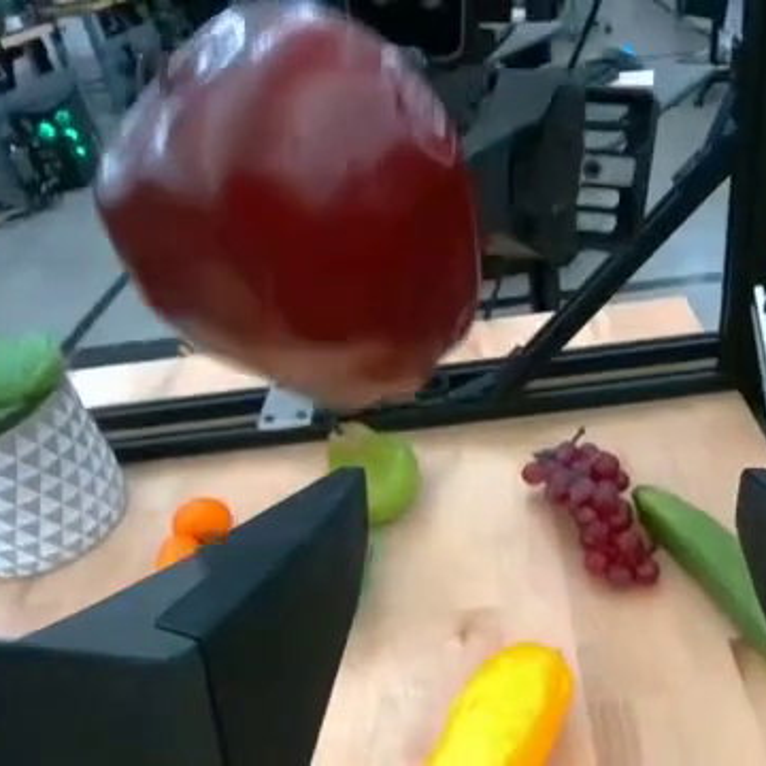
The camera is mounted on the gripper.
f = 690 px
lateral move to align with the dark red apple at (286, 198):
left: 0.047 m
forward reach from fingertips to the yellow pepper at (509, 711):
0.182 m
the dark red apple at (286, 198) forward distance from tips along the gripper's pointing direction:
0.033 m
